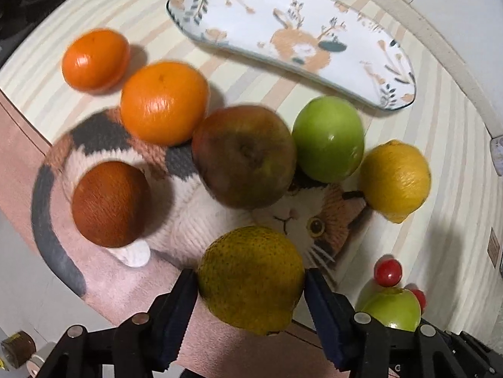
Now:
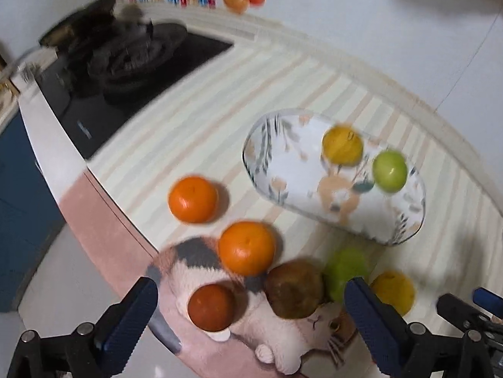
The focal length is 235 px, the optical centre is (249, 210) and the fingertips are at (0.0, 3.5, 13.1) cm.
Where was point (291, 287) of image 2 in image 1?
[240, 141]
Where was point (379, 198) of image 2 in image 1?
[355, 61]
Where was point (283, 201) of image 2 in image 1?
[222, 47]
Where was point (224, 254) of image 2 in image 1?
[127, 112]
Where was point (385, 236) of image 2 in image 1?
[372, 100]
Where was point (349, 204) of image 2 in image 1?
[317, 61]
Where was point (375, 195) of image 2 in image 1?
[350, 57]
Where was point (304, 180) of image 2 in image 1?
[252, 31]
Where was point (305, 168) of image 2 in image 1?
[252, 20]
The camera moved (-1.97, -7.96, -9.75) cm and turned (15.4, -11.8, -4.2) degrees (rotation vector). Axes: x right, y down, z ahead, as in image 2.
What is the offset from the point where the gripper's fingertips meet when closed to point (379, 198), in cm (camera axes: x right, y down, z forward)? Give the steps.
Same point in image 1: (355, 61)
Lens distortion: too large to triangulate
Estimated depth ≈ 30.5 cm
Right of the camera ≈ 19.0 cm
Down from the camera ≈ -1.8 cm
From the fingertips = (right, down, depth) − fingertips = (19.0, -1.8, 30.5) − (0.0, 3.5, 13.1) = (19.0, -5.3, 17.4) cm
Would closing now pinch that exact spot? no
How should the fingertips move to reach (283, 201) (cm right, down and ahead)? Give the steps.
Same point in image 1: (222, 47)
Lens distortion: too large to triangulate
Estimated depth ≈ 28.7 cm
Right of the camera = (x − centre x) × depth / focal length = (283 − 249) × 28.7 / 235 = 4.2 cm
Down from the camera = (y − centre y) × depth / focal length = (201 − 210) × 28.7 / 235 = -1.1 cm
From the fingertips = (right, down, depth) − fingertips = (4.2, -1.1, 28.7) − (0.0, 3.5, 13.1) = (4.2, -4.6, 15.6) cm
Would closing now pinch that exact spot? no
